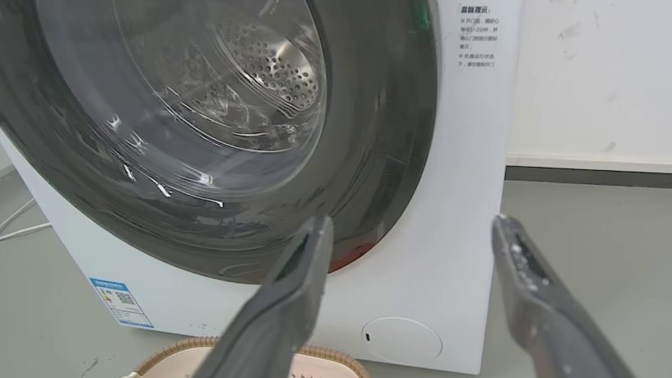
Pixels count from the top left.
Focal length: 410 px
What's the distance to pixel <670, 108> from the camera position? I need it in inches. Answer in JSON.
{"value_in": 30.2}
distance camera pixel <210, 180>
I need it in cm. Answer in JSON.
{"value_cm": 49.2}
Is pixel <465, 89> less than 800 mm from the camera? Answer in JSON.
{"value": true}
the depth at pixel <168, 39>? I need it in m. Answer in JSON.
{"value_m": 0.470}
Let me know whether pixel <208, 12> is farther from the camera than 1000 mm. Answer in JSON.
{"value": false}
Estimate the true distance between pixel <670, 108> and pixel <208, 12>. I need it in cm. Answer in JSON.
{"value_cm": 91.1}
